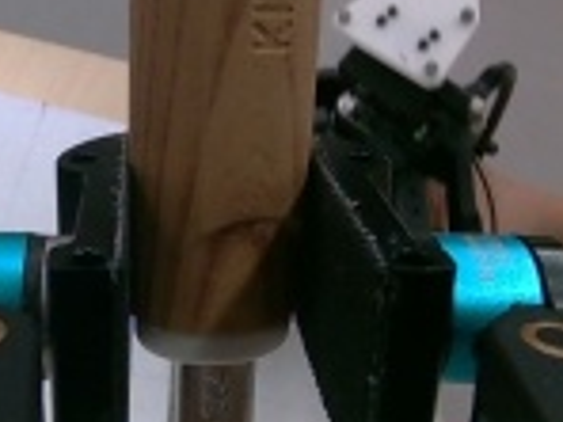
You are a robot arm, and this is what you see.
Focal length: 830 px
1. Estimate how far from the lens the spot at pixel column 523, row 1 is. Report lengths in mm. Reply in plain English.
It's roughly 2746 mm from the lens.
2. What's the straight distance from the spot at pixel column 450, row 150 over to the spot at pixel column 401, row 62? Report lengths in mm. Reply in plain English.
About 58 mm apart.
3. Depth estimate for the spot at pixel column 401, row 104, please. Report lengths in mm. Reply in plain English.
Somewhere near 379 mm.
